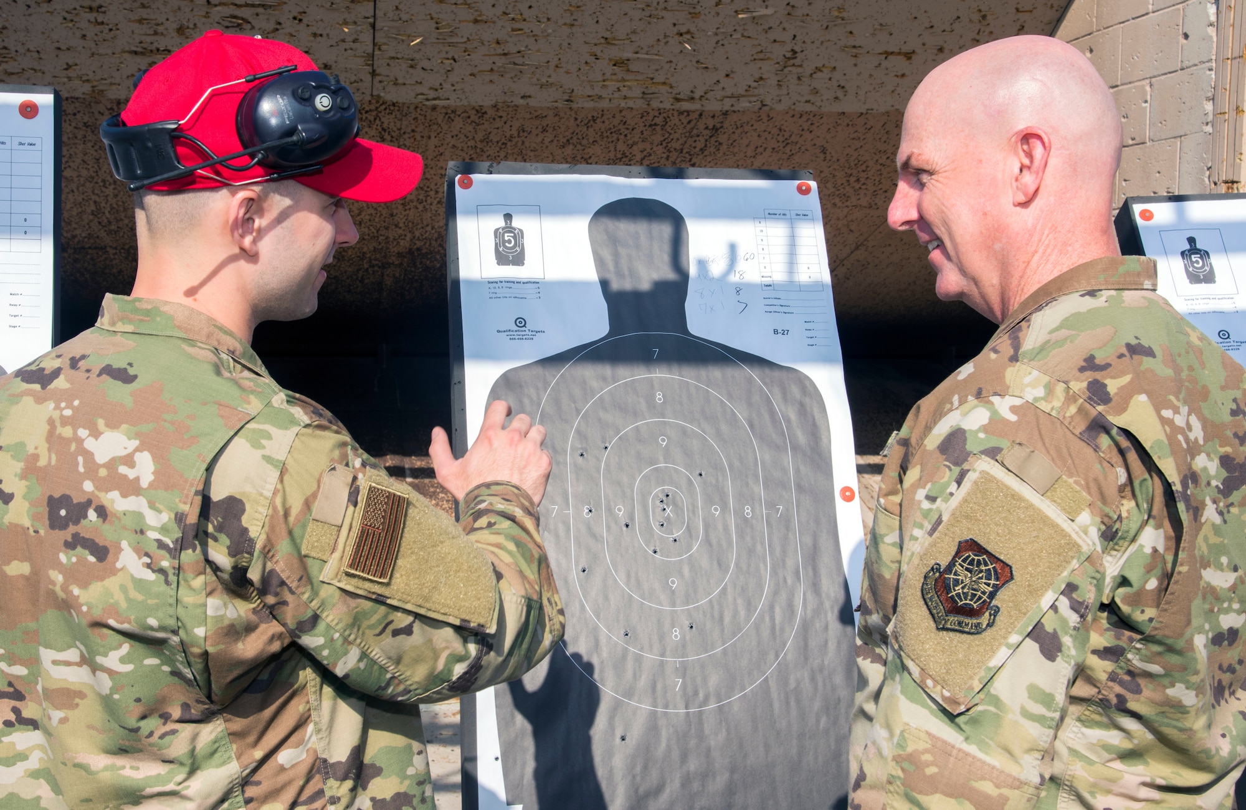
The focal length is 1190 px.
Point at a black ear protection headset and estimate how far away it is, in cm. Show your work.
Position in the image: (261, 124)
Endpoints: (109, 159), (356, 107)
Size in pixels = √((356 - 109)² + (159 - 107)²) = 252 px
Physical size ≈ 21.5 cm
Depth = focal length × physical size / size in pixels = 1190 × 21.5 / 252 = 101.5 cm
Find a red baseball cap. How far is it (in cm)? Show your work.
Position in the image: (223, 109)
Endpoints: (143, 75), (412, 187)
Size in pixels = √((412 - 143)² + (187 - 75)²) = 291 px
Physical size ≈ 25.3 cm
Depth = focal length × physical size / size in pixels = 1190 × 25.3 / 291 = 103.5 cm
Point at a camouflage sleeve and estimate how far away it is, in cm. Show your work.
Position in the image: (979, 598)
Endpoints: (927, 804), (1028, 400)
Size in pixels = √((1028 - 927)² + (804 - 400)²) = 416 px
Physical size ≈ 33.8 cm
Depth = focal length × physical size / size in pixels = 1190 × 33.8 / 416 = 96.7 cm
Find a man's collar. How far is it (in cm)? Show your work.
Position in the image: (174, 325)
Endpoints: (101, 304), (266, 369)
Size in pixels = √((266 - 101)² + (369 - 304)²) = 177 px
Physical size ≈ 14.9 cm
Depth = focal length × physical size / size in pixels = 1190 × 14.9 / 177 = 100.2 cm
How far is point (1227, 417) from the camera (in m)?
1.029
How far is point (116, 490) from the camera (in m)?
0.913
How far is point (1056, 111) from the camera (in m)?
1.095
